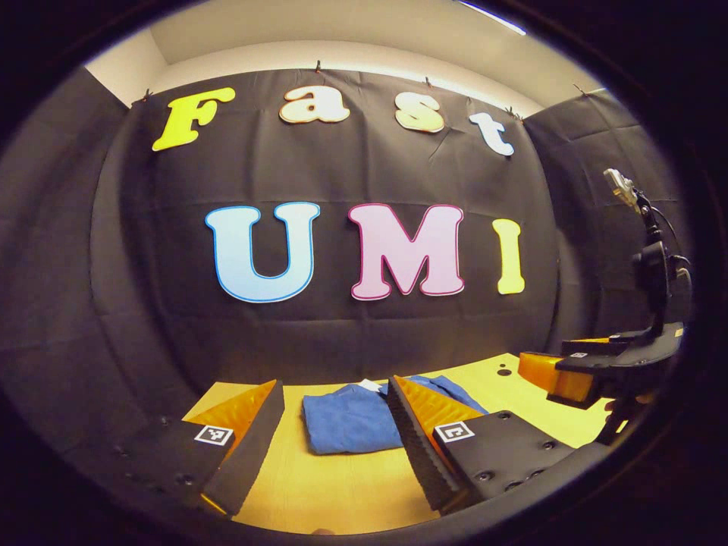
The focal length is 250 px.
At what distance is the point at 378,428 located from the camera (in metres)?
0.453

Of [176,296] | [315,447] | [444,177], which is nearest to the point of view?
[315,447]

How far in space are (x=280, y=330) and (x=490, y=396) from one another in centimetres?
65.8

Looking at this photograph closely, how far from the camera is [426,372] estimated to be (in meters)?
0.770

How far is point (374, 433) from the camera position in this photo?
0.431m

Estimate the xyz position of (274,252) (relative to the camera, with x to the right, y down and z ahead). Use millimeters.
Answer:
(-241, -66, 624)

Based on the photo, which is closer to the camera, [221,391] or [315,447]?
[315,447]

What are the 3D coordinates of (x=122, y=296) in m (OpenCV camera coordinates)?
(-0.758, 0.083, 0.476)

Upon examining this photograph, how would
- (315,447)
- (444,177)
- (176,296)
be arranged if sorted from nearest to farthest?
(315,447), (176,296), (444,177)

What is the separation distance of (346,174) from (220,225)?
1.307 feet

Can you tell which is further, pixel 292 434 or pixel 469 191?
pixel 469 191

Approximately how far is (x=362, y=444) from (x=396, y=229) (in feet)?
2.057

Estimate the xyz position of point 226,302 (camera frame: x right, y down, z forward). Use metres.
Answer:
(-0.390, 0.097, 0.606)

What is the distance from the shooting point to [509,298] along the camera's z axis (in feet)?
2.650

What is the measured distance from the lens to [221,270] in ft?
1.942

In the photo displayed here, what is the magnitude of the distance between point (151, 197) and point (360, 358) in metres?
0.904

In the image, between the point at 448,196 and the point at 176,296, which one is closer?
the point at 176,296

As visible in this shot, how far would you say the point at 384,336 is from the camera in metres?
0.715

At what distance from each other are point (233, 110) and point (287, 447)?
1.110 metres

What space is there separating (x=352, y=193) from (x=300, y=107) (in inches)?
15.93

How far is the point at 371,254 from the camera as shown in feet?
2.216

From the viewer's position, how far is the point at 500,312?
805 millimetres

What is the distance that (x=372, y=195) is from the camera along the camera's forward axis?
0.672 meters
